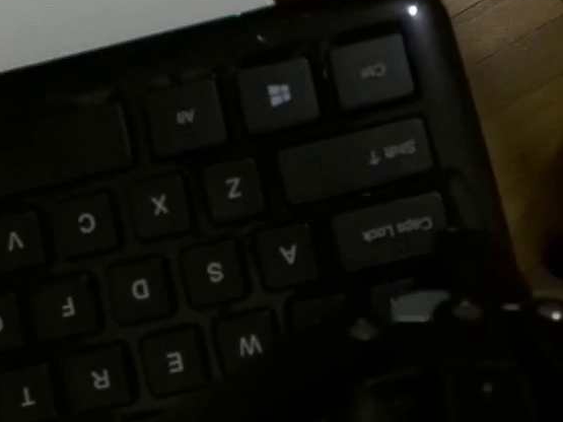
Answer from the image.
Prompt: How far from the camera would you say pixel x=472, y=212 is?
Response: That's 18.2 cm.

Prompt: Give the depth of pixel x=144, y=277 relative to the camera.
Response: Looks like 18.7 cm.

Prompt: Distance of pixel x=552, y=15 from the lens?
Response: Estimated at 91.0 cm.

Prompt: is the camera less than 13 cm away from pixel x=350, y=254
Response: no

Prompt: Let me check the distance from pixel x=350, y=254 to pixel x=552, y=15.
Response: It's about 83.6 cm.

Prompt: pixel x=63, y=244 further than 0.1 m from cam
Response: yes

